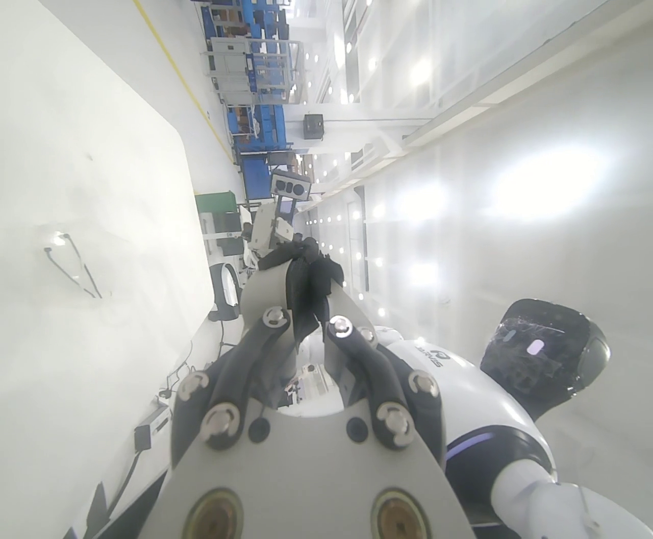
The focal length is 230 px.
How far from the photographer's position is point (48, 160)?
10.91 inches

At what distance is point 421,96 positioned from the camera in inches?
162.82

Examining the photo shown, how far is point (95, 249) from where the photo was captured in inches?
13.03

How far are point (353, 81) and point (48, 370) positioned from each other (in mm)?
6454

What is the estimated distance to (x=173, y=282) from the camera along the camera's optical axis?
0.551 m

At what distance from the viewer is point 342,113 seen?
4.459 meters

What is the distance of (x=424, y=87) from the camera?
4057 millimetres

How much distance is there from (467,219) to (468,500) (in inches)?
171.51

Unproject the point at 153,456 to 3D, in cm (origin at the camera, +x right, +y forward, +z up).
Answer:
(-97.7, 138.9, -114.7)

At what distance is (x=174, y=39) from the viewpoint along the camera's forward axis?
2.620 meters

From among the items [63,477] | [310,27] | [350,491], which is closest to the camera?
[350,491]

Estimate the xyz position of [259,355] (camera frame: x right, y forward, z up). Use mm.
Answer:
(-19, 81, -31)

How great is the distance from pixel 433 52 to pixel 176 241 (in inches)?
209.12

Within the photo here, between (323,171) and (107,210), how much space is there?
659.1cm

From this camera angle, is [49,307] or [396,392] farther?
[49,307]

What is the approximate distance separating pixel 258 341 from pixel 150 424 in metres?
1.768

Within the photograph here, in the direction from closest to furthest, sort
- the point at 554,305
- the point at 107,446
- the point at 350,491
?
the point at 350,491
the point at 107,446
the point at 554,305

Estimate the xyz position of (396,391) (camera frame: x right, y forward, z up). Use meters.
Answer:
(0.025, 0.068, -0.037)

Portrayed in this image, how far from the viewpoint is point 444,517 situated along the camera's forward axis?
4.7 centimetres

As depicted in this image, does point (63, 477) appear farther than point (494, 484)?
No

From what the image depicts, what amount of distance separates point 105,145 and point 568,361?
0.923 metres

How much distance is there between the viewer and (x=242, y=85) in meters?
4.268
